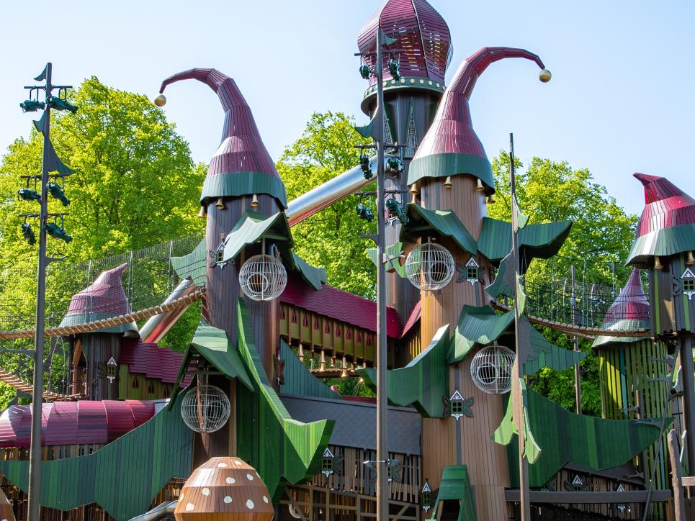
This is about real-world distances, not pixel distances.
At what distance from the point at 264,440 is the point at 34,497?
8.90 meters

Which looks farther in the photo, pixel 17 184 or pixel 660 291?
pixel 17 184

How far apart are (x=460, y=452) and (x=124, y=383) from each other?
1145 cm

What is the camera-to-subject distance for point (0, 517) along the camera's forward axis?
73.4 ft

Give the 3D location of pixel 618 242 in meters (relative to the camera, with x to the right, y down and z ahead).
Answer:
(11.22, -0.73, 45.17)

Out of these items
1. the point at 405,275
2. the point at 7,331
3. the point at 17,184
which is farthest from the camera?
the point at 17,184

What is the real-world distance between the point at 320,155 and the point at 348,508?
20.1 metres

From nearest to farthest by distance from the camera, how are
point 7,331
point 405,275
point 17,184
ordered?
1. point 405,275
2. point 7,331
3. point 17,184

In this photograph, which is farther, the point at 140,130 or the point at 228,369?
the point at 140,130

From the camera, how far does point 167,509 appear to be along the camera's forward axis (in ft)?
92.9

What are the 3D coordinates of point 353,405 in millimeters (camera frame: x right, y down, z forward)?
(172, 3864, 28941)

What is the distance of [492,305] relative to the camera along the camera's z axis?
99.8 ft

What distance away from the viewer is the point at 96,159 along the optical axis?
139 ft

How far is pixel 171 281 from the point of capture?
3167 centimetres

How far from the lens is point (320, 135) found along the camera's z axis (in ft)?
148

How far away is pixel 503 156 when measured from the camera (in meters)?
47.7

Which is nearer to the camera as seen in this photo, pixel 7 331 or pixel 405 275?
pixel 405 275

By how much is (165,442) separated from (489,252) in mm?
10068

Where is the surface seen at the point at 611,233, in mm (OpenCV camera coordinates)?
(10947, -1120, 45268)

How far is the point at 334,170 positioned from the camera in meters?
44.5

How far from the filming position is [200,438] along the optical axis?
28014mm

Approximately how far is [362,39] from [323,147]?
27.8 feet

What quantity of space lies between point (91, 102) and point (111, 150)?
2092 millimetres
